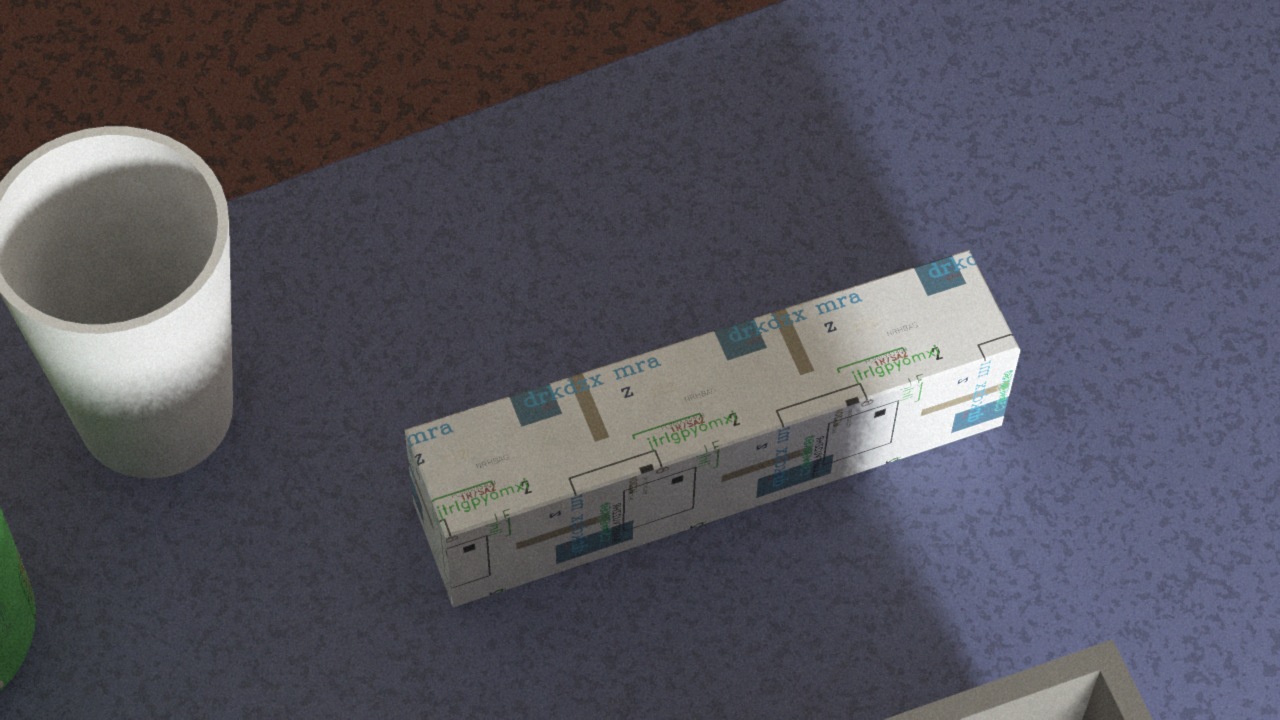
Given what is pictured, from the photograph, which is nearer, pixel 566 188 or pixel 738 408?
pixel 738 408

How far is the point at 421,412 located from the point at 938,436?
0.161m

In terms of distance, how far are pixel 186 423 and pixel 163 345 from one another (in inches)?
2.23

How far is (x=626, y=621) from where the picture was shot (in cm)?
87.4

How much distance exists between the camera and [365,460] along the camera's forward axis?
0.900 meters

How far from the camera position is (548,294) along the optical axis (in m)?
0.931

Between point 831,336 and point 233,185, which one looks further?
point 233,185

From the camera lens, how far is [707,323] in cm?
92.6

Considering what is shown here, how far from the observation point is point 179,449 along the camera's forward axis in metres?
0.882

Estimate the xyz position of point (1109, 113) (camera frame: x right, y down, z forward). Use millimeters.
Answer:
(156, -82, 968)

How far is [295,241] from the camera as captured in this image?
940mm

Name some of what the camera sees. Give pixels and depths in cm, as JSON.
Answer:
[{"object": "cup", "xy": [122, 262], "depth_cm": 88.0}]

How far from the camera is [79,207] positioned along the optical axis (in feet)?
2.800

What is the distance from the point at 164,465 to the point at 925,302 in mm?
236

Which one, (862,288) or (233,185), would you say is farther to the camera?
(233,185)

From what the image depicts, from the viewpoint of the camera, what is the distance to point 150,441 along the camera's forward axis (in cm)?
87.1

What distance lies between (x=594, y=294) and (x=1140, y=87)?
0.654 feet

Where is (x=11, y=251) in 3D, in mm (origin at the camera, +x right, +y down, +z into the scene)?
(-180, -31, 833)
